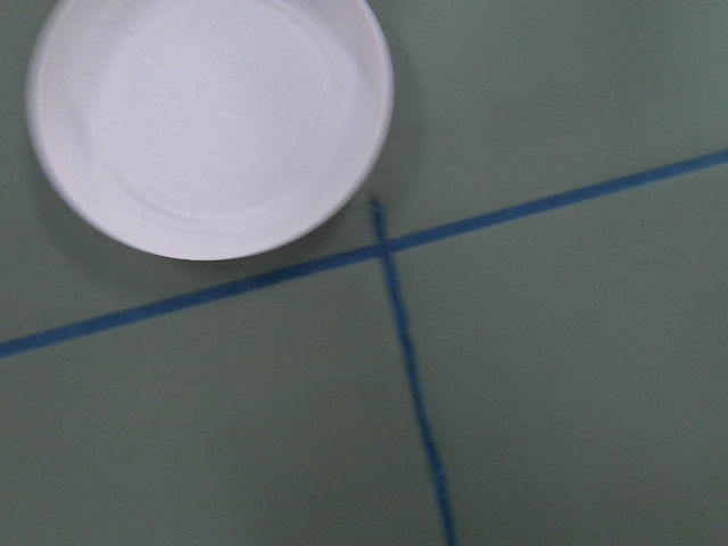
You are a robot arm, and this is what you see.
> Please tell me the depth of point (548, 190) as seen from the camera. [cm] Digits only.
40.5
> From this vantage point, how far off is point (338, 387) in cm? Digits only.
38.1
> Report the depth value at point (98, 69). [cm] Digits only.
36.6
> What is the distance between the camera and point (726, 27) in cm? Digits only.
43.3
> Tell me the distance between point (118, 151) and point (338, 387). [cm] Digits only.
22.5
